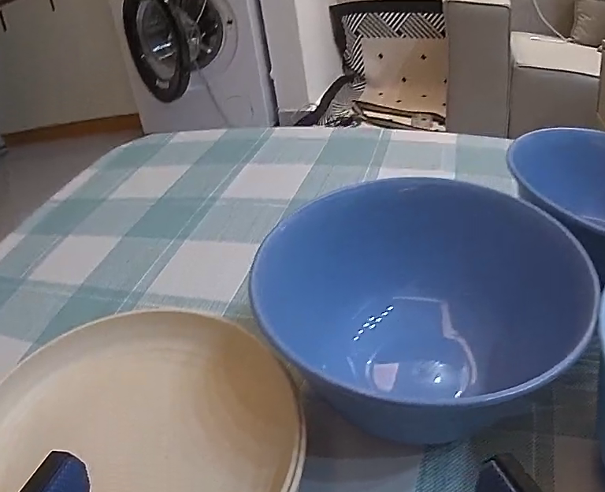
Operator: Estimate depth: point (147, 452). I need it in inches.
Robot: 9.2 inches.
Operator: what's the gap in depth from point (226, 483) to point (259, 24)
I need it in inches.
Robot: 55.6 inches.
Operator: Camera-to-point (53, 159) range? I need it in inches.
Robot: 82.1 inches.
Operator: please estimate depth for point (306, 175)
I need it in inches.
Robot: 19.6 inches.
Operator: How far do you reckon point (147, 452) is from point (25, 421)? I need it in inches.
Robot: 3.6 inches.
